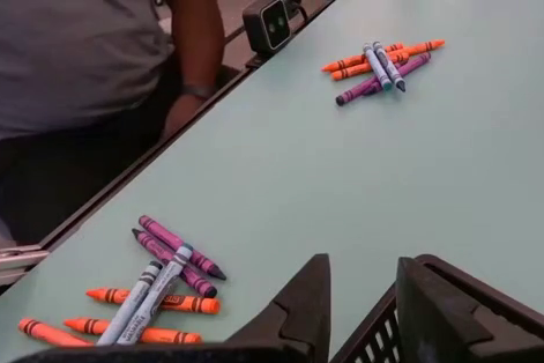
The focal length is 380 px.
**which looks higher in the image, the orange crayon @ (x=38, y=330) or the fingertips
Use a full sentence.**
The fingertips are higher in the image.

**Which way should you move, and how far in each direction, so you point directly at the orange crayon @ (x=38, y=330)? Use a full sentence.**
Along its own axes, the gripper should go toward the orange crayon @ (x=38, y=330) by 18.6 cm left and 9.2 cm down.

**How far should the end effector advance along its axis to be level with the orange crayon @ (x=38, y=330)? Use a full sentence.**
For the fingertips to be even with the orange crayon @ (x=38, y=330), the arm must advance 9.0 cm.

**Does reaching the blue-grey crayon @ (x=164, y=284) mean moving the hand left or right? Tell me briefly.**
The blue-grey crayon @ (x=164, y=284) lies to the gripper's left.

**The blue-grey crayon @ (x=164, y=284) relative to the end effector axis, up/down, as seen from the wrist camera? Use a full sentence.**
In the end effector frame, the vertical misalignment between the approach axis and the blue-grey crayon @ (x=164, y=284) is 6.9 cm down.

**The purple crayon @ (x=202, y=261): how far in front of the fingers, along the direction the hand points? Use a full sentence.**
To be level with the purple crayon @ (x=202, y=261), the gripper must still advance 12.1 cm.

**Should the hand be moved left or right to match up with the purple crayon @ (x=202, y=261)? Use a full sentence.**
From the hand's current position, the purple crayon @ (x=202, y=261) is to the left.

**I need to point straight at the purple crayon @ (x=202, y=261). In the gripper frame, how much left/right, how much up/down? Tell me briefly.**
The gripper should go 9.2 cm left and 6.2 cm down.

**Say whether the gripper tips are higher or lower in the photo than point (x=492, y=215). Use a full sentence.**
The gripper tips are lower in the photo.

